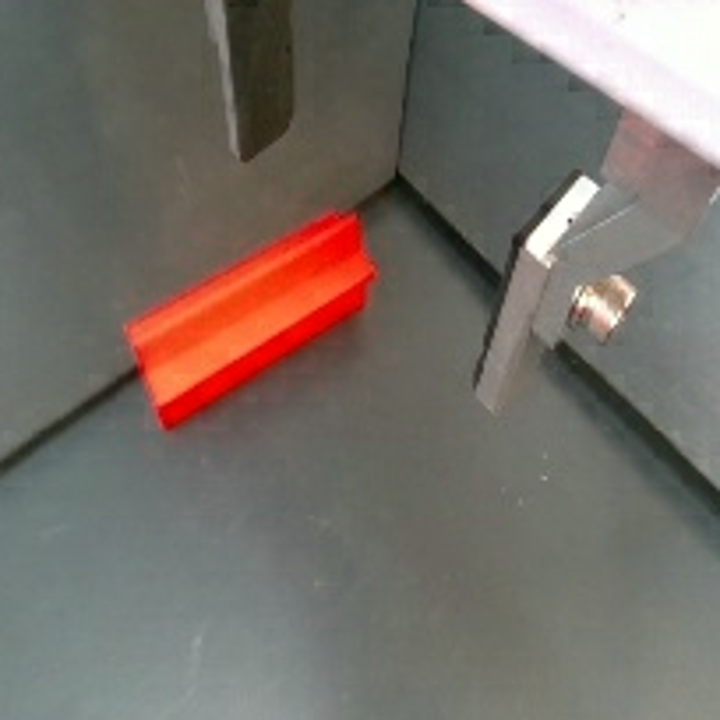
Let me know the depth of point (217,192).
I'd say 241 millimetres.

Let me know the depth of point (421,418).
I'd say 235 millimetres.

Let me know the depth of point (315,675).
I'd say 186 millimetres.

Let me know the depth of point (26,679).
I'd say 179 millimetres.

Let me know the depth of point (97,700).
I'd say 178 millimetres.

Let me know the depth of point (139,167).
I'd say 223 millimetres.

